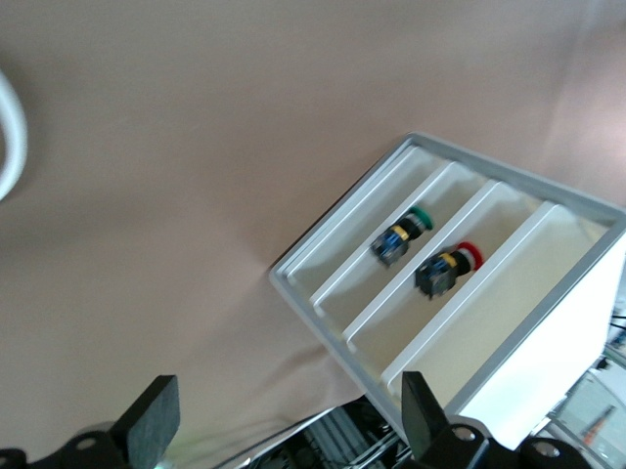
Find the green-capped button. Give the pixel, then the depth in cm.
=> (x=401, y=234), 44.7 cm
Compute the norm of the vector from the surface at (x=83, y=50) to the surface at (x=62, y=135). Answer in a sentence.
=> The surface at (x=83, y=50) and the surface at (x=62, y=135) sit about 7.2 cm from each other.
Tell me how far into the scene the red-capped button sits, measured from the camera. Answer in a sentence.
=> Looking through the camera, the red-capped button is about 41.3 cm away.
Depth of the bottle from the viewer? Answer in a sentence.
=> I can't tell, because I don't see any bottle.
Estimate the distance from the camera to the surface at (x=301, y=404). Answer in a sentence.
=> The surface at (x=301, y=404) sits 74.3 cm from the camera.
